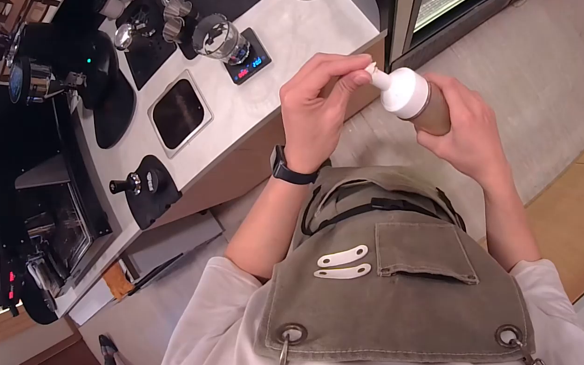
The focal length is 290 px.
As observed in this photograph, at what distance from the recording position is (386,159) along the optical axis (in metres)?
1.409

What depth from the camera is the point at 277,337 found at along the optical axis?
0.213 m

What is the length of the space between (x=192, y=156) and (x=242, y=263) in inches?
14.10

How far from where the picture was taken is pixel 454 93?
10.91 inches

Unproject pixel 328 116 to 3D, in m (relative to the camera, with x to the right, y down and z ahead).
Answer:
(0.037, -0.068, 0.288)

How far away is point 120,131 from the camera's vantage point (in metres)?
0.726

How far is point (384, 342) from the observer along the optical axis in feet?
0.602

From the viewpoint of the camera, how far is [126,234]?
773mm

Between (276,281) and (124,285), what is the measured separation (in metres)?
0.990

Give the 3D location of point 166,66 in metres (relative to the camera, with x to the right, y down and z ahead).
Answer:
(-0.340, -0.290, 0.657)

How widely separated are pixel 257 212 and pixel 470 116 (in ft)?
0.947

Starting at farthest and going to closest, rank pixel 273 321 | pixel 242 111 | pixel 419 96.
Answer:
pixel 242 111 > pixel 419 96 > pixel 273 321

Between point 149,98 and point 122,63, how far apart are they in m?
0.183

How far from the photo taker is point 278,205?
359mm

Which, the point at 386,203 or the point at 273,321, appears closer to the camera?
the point at 273,321

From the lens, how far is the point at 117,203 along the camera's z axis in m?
0.758

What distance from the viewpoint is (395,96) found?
0.281m

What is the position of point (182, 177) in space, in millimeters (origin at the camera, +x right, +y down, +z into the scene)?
(-272, -9, 675)

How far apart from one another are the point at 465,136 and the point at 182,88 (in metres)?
0.621

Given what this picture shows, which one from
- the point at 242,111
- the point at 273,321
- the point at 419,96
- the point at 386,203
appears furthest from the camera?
the point at 242,111

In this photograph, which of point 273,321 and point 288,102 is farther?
point 288,102

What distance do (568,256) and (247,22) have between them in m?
1.135
